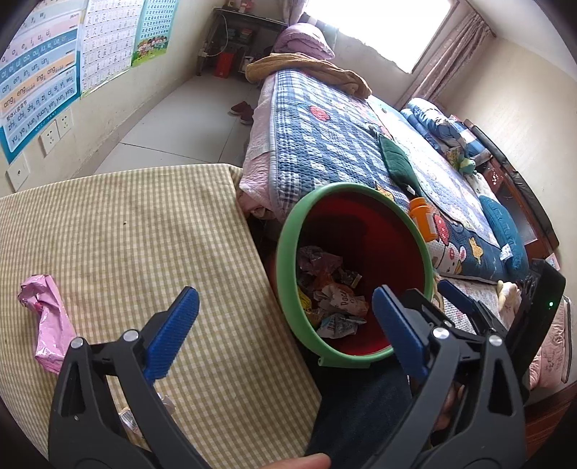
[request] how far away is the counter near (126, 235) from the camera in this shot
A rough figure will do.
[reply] 256 mm
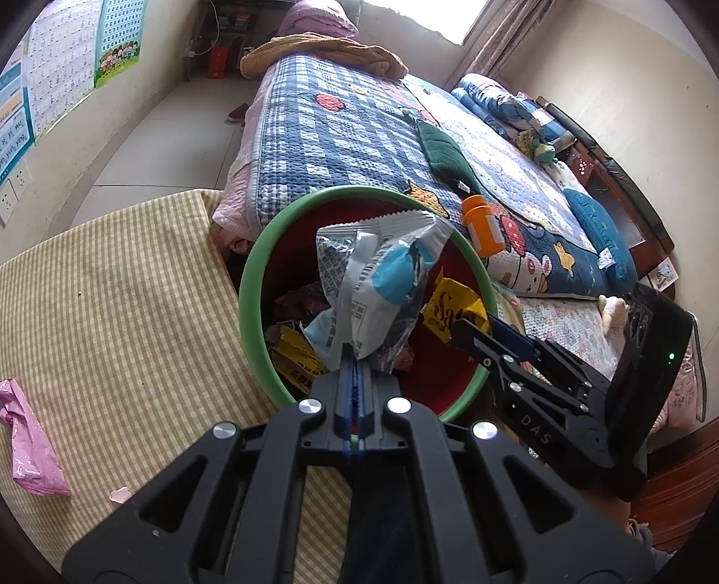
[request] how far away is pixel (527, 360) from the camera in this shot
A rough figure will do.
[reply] 174 mm
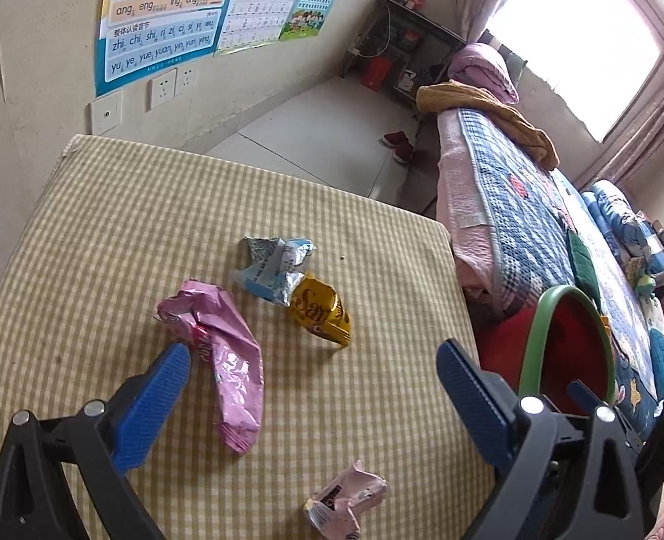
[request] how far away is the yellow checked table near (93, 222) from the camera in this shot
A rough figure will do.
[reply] 232 mm
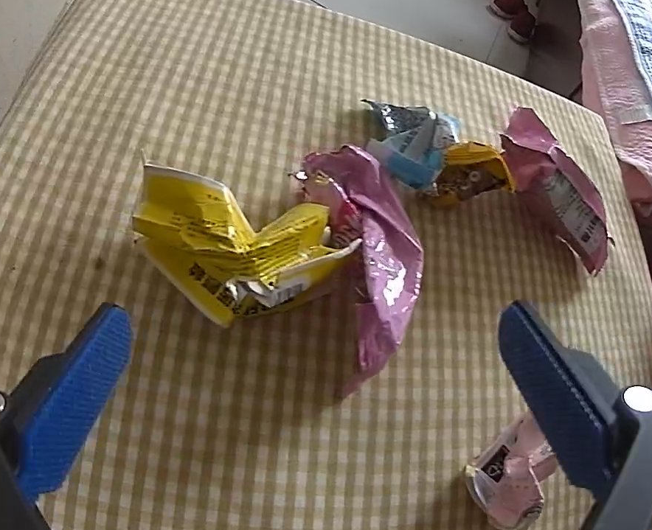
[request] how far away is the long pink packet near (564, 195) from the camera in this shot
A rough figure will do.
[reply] 282 mm
